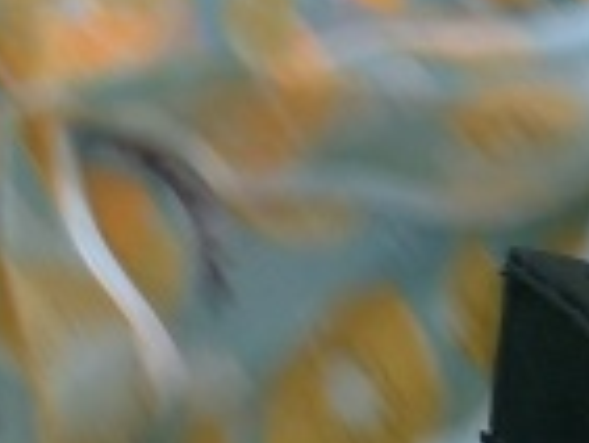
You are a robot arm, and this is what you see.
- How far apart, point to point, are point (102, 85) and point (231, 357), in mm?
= 86
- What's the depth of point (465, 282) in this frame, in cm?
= 24.0
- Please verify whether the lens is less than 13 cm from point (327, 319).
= no
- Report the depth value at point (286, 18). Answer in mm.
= 268
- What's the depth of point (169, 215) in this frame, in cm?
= 23.7
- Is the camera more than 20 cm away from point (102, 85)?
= yes
